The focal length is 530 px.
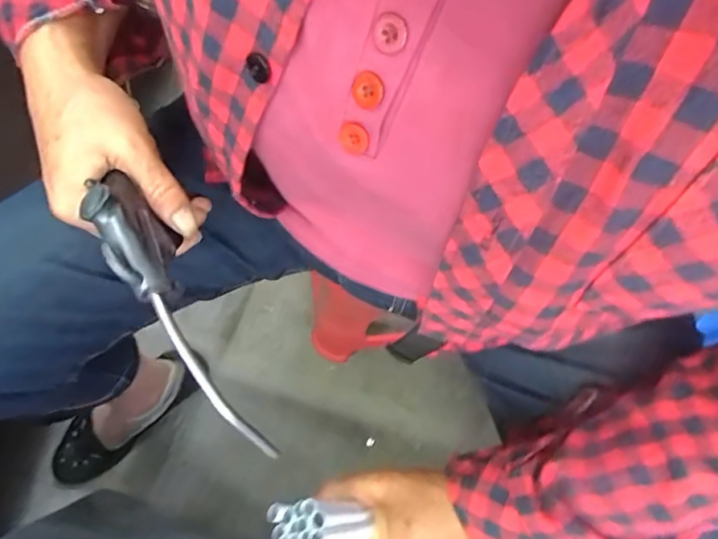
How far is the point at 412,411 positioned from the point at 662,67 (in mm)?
717

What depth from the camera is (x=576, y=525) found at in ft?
0.927

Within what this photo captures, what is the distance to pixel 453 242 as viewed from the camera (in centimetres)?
21.0

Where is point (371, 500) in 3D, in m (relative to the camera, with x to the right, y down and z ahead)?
(0.008, 0.142, 0.325)

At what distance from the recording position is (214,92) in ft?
0.744

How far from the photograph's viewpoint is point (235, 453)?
75.6cm

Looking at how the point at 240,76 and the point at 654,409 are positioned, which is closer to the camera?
the point at 240,76

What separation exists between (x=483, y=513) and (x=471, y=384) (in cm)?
52.6

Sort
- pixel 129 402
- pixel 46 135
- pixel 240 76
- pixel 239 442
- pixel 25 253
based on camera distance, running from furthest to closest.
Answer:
pixel 239 442
pixel 129 402
pixel 25 253
pixel 46 135
pixel 240 76

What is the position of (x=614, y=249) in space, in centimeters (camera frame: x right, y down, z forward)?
(8.5, -0.7, 17.9)

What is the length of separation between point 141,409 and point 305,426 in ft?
0.752

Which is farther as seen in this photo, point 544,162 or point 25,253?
point 25,253

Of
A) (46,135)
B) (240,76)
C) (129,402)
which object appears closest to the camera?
(240,76)

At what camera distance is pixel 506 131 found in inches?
6.49

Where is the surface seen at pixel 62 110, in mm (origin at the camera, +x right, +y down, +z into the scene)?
(-154, -83, 269)

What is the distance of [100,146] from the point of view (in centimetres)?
26.8

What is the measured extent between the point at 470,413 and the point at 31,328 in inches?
24.33

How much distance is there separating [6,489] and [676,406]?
0.794 m

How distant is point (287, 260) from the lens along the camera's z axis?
0.455 meters

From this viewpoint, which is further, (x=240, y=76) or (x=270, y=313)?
(x=270, y=313)

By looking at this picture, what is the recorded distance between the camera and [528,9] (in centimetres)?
15.0

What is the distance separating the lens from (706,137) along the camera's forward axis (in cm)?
14.0

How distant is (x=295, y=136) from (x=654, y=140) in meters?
0.130
